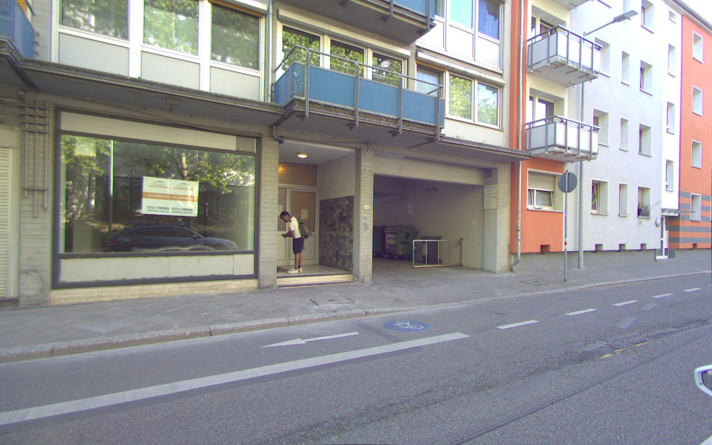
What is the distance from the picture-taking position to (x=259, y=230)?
8.15m

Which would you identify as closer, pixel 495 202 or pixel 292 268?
pixel 292 268

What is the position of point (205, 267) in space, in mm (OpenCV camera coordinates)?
(-3222, 852, 7681)

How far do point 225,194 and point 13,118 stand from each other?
5.43 metres

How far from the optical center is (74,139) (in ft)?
22.3

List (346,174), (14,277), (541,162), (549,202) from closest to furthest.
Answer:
(14,277) < (346,174) < (541,162) < (549,202)

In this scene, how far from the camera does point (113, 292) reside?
22.5ft

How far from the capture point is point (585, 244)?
14537 millimetres

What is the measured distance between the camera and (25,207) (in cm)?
614

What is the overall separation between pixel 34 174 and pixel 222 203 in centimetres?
569

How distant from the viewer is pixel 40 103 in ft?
20.2

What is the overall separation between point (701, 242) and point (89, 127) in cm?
2791

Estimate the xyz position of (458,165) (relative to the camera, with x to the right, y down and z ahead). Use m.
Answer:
(3.28, -1.90, 12.02)

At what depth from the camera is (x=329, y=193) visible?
35.7ft

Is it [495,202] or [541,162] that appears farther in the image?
[541,162]

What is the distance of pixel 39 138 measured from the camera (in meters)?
6.23

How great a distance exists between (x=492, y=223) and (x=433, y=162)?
114 inches

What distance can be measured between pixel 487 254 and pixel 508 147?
3.51 m

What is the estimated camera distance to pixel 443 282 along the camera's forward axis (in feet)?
32.1

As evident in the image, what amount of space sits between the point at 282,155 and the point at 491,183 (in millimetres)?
6872

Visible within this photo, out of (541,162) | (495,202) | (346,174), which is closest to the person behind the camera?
(346,174)

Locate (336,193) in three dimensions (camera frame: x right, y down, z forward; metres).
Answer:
(-0.64, -0.88, 10.50)

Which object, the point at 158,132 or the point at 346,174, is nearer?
the point at 158,132
